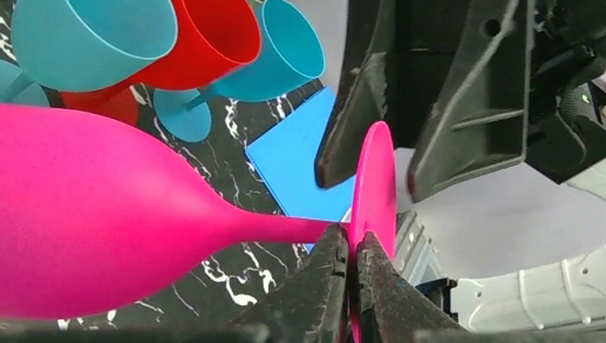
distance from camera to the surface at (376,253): 114 millimetres
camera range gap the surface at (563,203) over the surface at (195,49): 392 millimetres
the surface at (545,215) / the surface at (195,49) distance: 655 millimetres
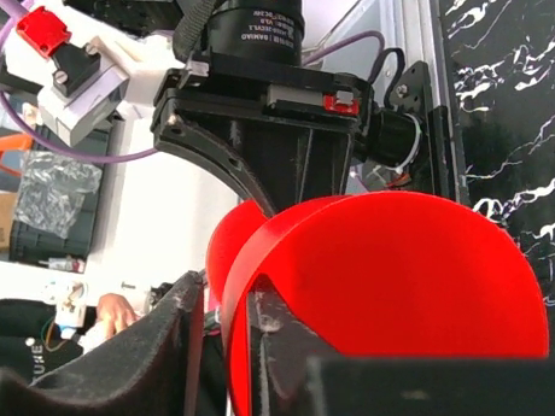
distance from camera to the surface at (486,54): 530 millimetres
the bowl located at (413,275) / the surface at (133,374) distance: 108 millimetres
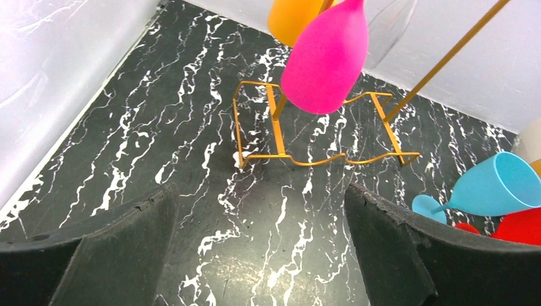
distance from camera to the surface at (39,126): 387 millimetres
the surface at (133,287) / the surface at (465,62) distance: 756 millimetres
